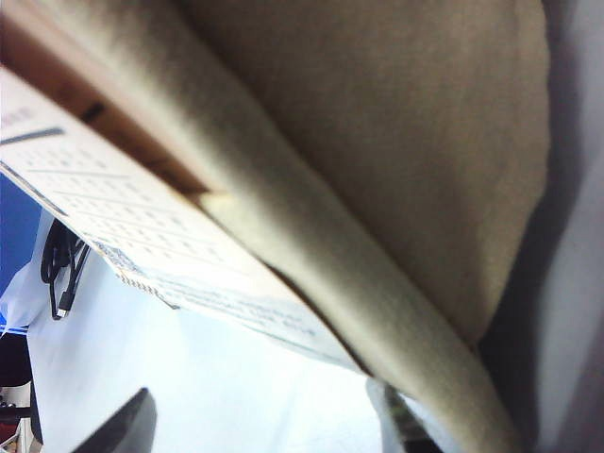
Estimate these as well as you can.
1. What's the range from the camera to the surface at 72,385? I need it in m. Roughly is fine.
approximately 0.34 metres
2. What distance separates the surface at 481,400 from the camera? I need it in m. Roughly is fine.
approximately 0.09 metres
3. farther from camera: the surface at 588,295 or the surface at 352,428?
the surface at 352,428
4. Depth estimate for the surface at 148,354, please. I need it in m. Roughly is fine.
approximately 0.25 metres
